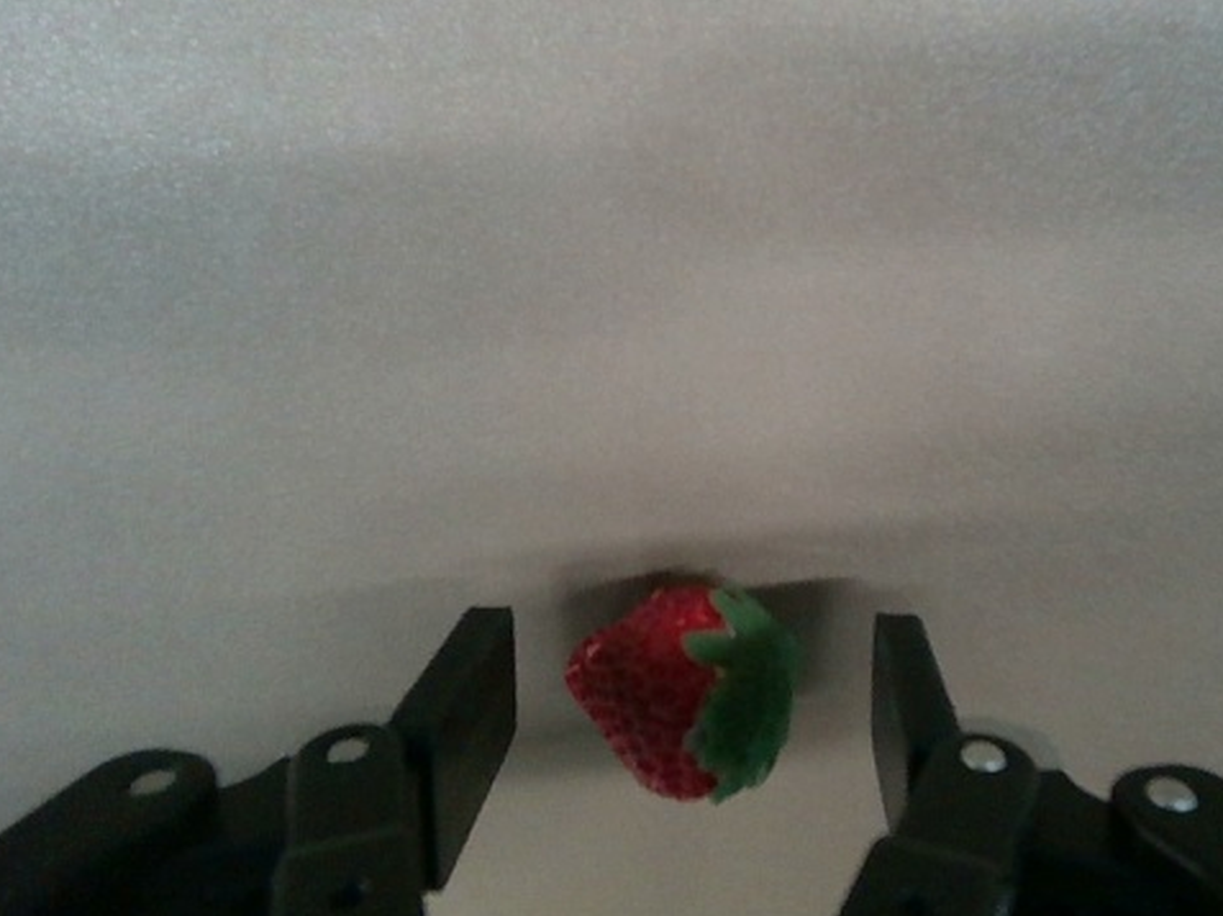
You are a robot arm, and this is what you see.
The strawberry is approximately 3.2 cm in width.
